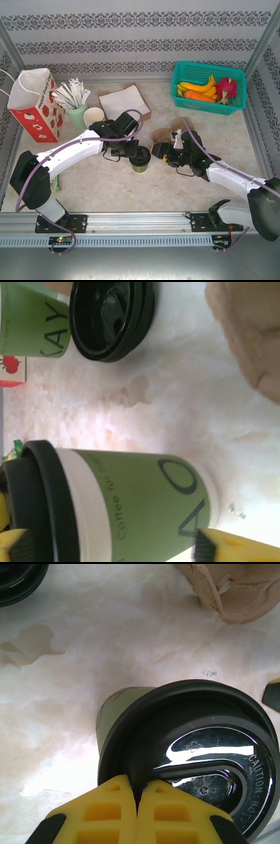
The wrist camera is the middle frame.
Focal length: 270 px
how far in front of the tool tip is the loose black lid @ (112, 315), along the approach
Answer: Approx. 18.8 cm.
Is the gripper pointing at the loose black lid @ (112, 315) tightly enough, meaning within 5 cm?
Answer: No.
